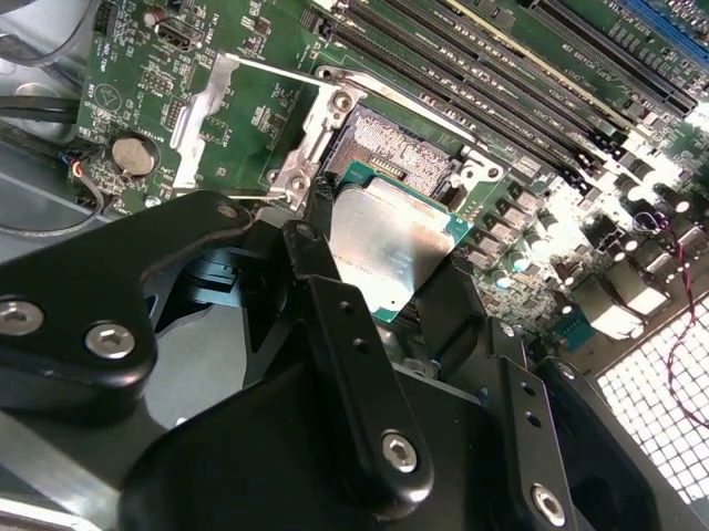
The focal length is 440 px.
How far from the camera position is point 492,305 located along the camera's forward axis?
0.270 m

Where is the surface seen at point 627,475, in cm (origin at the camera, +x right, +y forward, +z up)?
(5.7, 8.9, -4.4)

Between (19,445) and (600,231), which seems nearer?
(19,445)

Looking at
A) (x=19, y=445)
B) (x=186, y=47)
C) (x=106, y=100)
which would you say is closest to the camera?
(x=19, y=445)

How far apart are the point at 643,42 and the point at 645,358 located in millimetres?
156

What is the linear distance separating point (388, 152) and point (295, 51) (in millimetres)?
61

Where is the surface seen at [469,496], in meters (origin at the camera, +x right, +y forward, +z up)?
(0.019, 0.071, -0.038)

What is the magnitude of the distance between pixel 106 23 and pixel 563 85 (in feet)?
0.649

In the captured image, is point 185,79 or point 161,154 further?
point 161,154

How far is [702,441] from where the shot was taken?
192 millimetres

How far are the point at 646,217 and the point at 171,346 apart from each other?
0.796 feet

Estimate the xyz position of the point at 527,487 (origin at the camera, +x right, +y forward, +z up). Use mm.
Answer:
(28, 69, -36)

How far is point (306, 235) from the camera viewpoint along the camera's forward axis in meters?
0.114

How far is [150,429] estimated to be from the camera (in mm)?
62

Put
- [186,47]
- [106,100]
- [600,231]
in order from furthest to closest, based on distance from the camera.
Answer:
[600,231], [106,100], [186,47]

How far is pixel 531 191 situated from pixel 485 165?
0.028 meters

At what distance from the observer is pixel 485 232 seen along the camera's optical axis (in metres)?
0.238

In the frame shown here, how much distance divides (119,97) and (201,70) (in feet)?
0.141

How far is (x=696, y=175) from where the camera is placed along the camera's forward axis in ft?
0.712

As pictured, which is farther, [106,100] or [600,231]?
[600,231]

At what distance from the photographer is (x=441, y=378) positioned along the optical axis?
0.411 feet

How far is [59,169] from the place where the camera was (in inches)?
9.41

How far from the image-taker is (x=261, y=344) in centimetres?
10.4
